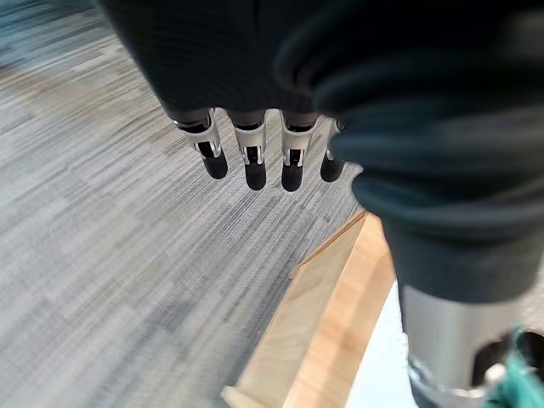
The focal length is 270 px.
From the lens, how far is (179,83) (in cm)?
7.5

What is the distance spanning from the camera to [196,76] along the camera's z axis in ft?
0.24

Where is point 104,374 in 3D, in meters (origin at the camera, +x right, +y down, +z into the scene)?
(-0.328, 0.294, 0.506)

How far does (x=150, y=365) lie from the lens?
535 mm

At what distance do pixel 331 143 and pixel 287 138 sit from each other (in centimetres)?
8.2

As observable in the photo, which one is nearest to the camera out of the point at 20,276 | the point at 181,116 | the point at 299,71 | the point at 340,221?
the point at 299,71

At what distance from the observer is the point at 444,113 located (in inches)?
1.71

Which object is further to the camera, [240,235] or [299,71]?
[240,235]

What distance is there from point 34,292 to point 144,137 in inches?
18.68

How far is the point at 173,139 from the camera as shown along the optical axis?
31.81 inches

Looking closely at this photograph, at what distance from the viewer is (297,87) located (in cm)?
6.5

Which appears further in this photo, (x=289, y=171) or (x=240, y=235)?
(x=240, y=235)

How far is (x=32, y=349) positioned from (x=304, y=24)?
690 millimetres

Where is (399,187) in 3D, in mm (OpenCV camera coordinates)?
(24, -6, 53)

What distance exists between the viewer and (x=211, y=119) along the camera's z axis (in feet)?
0.40

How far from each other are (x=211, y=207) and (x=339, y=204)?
424 millimetres

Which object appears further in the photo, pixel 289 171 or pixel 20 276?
pixel 20 276

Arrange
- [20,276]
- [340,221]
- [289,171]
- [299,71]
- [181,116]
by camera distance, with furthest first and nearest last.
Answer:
[340,221], [20,276], [289,171], [181,116], [299,71]

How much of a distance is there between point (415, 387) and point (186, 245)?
0.66 metres

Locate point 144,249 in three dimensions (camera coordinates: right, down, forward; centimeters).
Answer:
(-31.6, 7.1, 63.6)

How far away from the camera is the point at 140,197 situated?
0.69 metres

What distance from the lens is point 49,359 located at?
19.24 inches

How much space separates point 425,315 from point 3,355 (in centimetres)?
70.1
